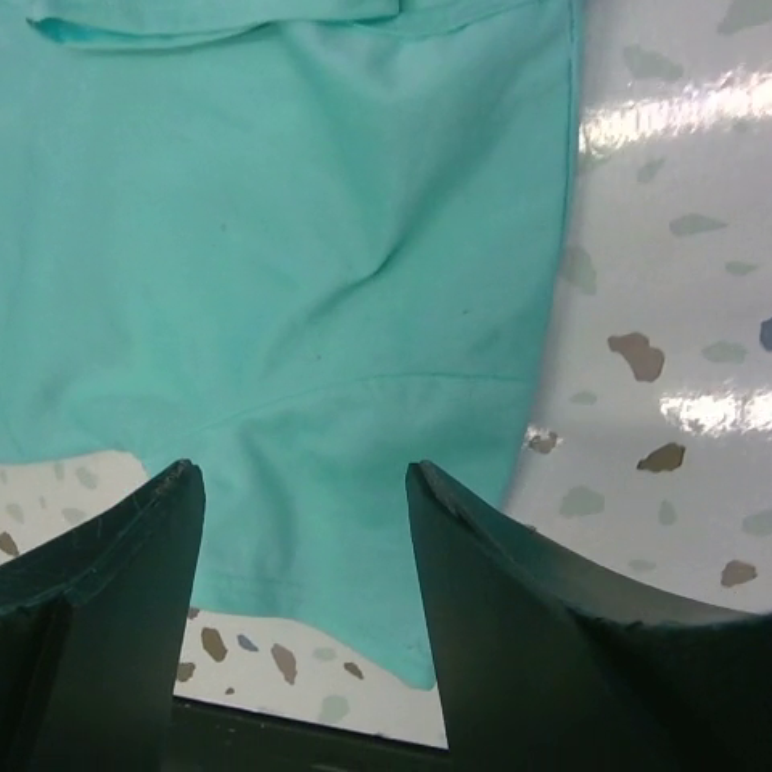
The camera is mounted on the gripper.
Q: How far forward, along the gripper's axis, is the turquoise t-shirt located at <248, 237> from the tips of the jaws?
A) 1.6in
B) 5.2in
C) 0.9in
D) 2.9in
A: B)
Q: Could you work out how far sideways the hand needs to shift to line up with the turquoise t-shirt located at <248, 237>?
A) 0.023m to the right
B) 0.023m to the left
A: B)
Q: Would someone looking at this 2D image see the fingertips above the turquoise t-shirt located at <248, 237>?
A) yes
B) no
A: B)
